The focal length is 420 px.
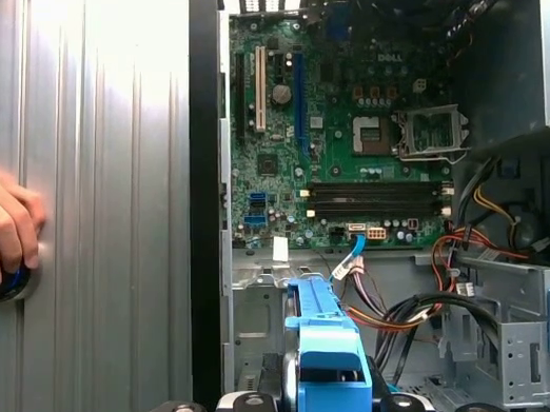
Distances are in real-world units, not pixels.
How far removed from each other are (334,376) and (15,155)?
45.5 centimetres

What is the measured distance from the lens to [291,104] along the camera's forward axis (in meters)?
0.441

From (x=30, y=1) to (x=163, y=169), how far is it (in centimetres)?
23.4

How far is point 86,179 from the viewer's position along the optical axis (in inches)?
17.70

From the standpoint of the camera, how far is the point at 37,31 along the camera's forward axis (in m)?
0.456

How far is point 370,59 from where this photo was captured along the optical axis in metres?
0.445

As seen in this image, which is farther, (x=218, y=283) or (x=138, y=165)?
(x=138, y=165)

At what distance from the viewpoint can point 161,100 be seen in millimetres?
454

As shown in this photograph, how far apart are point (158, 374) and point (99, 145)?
25.2cm

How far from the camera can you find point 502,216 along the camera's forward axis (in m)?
0.450

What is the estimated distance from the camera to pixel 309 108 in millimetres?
442

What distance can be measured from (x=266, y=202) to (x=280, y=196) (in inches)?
0.66

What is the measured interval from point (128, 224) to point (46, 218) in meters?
0.086

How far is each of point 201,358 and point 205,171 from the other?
0.123 metres

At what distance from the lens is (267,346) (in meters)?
0.441

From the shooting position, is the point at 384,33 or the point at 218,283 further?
the point at 384,33

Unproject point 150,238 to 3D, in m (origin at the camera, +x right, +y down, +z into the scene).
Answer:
(-0.133, 0.035, 0.448)

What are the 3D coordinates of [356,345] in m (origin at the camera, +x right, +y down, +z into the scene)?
(0.024, 0.040, 0.120)

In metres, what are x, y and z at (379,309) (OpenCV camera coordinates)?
(0.104, 0.103, 0.410)

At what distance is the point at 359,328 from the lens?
44.5 cm
